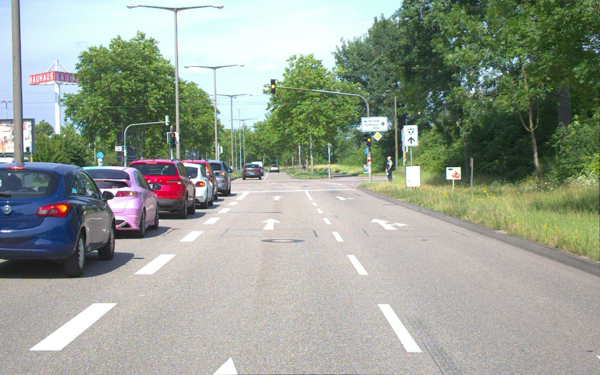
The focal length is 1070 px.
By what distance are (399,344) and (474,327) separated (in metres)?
1.18

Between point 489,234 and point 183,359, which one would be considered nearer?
point 183,359

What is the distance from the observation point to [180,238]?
826 inches

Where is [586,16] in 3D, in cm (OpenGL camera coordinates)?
(547, 316, -2033)

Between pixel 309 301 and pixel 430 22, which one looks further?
pixel 430 22

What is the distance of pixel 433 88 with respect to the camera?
46.1m

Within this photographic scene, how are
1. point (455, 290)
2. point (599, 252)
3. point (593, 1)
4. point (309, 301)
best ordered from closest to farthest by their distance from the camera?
1. point (309, 301)
2. point (455, 290)
3. point (599, 252)
4. point (593, 1)

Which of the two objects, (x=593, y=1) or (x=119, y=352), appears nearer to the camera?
(x=119, y=352)

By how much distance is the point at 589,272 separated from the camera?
48.7ft

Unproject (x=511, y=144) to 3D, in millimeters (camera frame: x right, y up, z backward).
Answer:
(10957, 2005, -55088)

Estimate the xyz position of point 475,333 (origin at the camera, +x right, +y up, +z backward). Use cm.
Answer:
(159, -133, -959)

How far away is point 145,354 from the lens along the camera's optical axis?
843cm

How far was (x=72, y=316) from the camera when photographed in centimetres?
1047

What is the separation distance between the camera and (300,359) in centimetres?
829

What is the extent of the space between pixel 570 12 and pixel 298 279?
9.48 m

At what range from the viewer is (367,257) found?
17.0 metres

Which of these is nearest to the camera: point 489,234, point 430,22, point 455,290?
point 455,290

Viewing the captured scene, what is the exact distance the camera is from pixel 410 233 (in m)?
22.8

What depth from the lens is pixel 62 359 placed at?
828 cm

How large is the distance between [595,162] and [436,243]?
1941 centimetres

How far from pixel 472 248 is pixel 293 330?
9807 mm

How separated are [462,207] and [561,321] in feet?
57.7

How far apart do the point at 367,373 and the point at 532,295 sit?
5.08 m
